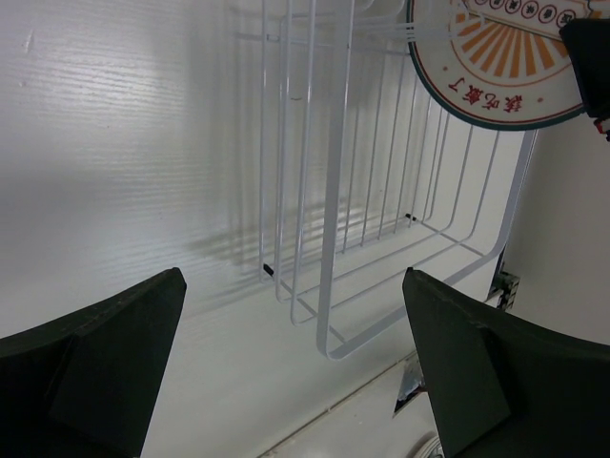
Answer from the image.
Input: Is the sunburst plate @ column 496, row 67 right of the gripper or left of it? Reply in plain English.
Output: Horizontally, the sunburst plate @ column 496, row 67 is offset from the gripper to the right.
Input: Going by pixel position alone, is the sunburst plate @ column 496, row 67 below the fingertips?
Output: No.
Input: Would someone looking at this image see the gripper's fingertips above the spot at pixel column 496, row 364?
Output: Yes.
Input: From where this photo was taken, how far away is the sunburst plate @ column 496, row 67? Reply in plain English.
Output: The distance from the camera to the sunburst plate @ column 496, row 67 is 31.4 centimeters.
